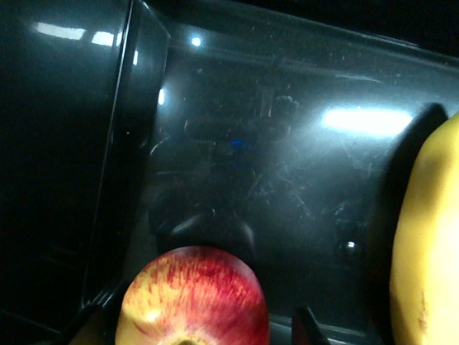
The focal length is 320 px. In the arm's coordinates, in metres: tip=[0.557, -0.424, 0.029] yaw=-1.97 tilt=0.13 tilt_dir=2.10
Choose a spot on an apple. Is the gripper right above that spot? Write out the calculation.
Apple: at (194, 322)
Where the gripper would land: (198, 323)
Error right in the image ~ 0.004 m
Error up in the image ~ 0.021 m
Image right, in the arm's axes = (cos(yaw), sin(yaw)) = (cos(-1.97), sin(-1.97)) = (-0.389, -0.921)
Image up, in the arm's axes = (-sin(yaw), cos(yaw)) = (0.921, -0.389)
Move = error right * image right + error up * image up = 0.004 * (-0.389, -0.921) + 0.021 * (0.921, -0.389) = (0.018, -0.012) m
New position = tip + move = (0.557, -0.424) + (0.018, -0.012) = (0.575, -0.436) m
Distance to move = sqrt(0.018**2 + (-0.012)**2) = 0.022 m
Lined up (within 0.02 m)? 0.022 >= 0.02, so no
